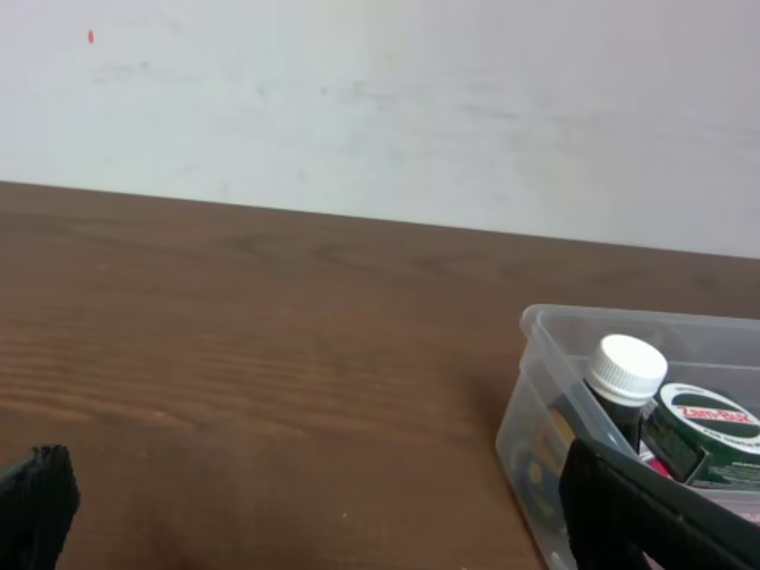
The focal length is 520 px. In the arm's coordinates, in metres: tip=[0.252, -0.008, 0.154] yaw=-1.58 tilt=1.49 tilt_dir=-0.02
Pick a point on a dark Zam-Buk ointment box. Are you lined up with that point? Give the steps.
Dark Zam-Buk ointment box: at (716, 445)
Going straight down, the gripper lands: below the image
Error right in the image ≈ 0.224 m
Error up in the image ≈ 0.115 m
Image right, in the arm's axes = (cos(yaw), sin(yaw)) = (cos(-1.58), sin(-1.58)) = (-0.009, -1.000)
Image up, in the arm's axes = (-sin(yaw), cos(yaw)) = (1.000, -0.009)
Move = error right × image right + error up × image up = 0.224 × (-0.009, -1.000) + 0.115 × (1.000, -0.009) = (0.113, -0.225) m
New position = tip + move = (0.252, -0.008) + (0.113, -0.225) = (0.365, -0.233) m
Distance to move = √(0.113² + (-0.225)²) = 0.252 m
Lined up (within 0.02 m)? 0.252 ≥ 0.02, so no
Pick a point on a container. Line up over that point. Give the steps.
Container: at (740, 357)
Going straight down, the gripper lands: below the image
Error right in the image ≈ 0.287 m
Error up in the image ≈ 0.187 m
Image right, in the arm's axes = (cos(yaw), sin(yaw)) = (cos(-1.58), sin(-1.58)) = (-0.009, -1.000)
Image up, in the arm's axes = (-sin(yaw), cos(yaw)) = (1.000, -0.009)
Move = error right × image right + error up × image up = 0.287 × (-0.009, -1.000) + 0.187 × (1.000, -0.009) = (0.184, -0.289) m
New position = tip + move = (0.252, -0.008) + (0.184, -0.289) = (0.436, -0.297) m
Distance to move = √(0.184² + (-0.289)²) = 0.343 m
Lined up already (within 0.02 m)? 0.343 ≥ 0.02, so no
